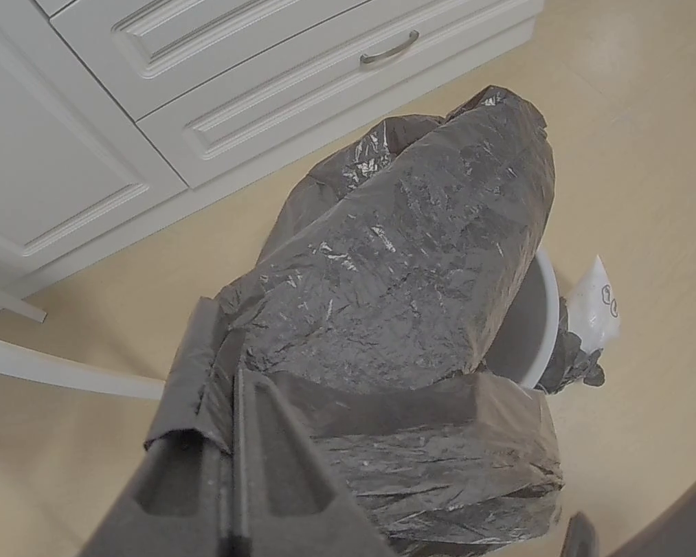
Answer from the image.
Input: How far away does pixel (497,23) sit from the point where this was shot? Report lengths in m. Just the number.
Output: 0.571
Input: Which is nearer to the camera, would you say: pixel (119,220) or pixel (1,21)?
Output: pixel (1,21)
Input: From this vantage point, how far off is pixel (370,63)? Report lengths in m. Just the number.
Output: 0.512
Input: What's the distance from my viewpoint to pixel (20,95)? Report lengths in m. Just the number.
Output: 0.255
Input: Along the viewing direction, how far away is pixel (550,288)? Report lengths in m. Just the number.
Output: 0.300
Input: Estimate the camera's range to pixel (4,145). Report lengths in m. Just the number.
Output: 0.293
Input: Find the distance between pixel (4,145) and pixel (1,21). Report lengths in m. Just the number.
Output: 0.181
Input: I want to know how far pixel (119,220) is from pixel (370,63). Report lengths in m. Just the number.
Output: 0.510
